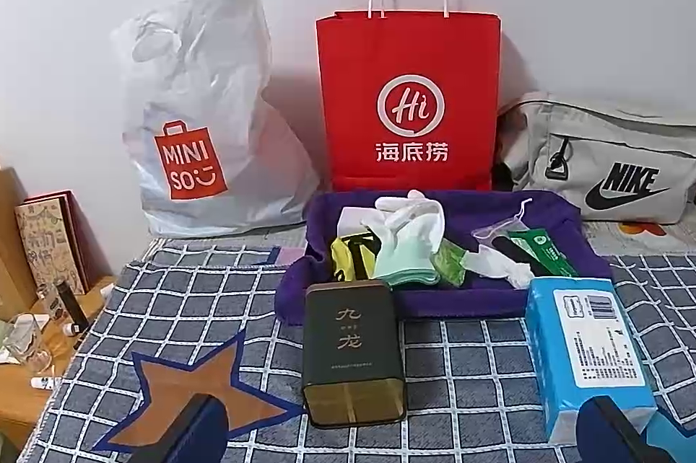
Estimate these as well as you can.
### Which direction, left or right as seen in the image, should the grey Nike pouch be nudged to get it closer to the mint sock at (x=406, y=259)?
Left

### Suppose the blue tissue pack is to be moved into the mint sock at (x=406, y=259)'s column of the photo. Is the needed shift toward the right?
No

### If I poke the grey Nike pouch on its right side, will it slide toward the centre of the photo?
Yes

